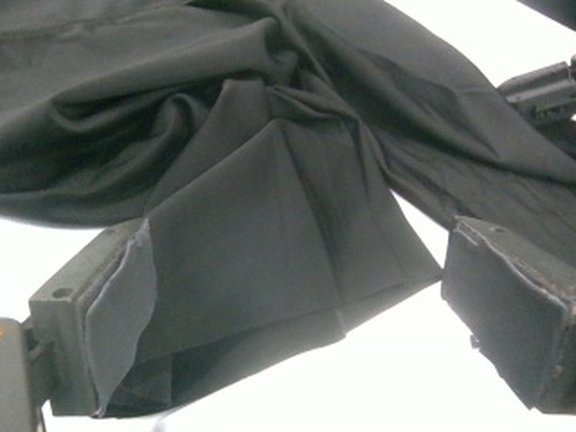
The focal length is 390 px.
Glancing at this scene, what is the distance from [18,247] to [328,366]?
124 mm

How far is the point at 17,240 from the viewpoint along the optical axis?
14.1 centimetres

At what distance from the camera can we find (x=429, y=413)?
0.14 m

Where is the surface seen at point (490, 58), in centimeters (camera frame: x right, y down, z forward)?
(16.8, -13.1, 33.6)

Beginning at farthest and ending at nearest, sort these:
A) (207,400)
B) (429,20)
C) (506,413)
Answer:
(429,20) > (506,413) > (207,400)

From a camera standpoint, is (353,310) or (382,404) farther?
(353,310)

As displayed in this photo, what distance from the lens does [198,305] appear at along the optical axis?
154 mm

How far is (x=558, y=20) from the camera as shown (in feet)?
1.41

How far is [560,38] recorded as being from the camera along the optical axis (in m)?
0.40

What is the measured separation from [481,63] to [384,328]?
264mm

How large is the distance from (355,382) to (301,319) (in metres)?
0.03

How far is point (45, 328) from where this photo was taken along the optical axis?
0.206 feet

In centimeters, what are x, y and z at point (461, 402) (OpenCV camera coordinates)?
(6.5, 7.0, 15.1)

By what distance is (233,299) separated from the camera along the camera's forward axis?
0.16m

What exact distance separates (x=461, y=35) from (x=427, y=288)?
268 millimetres

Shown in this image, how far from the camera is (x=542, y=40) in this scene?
38.4cm

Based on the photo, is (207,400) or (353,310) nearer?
(207,400)

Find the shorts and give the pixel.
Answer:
[258,224]
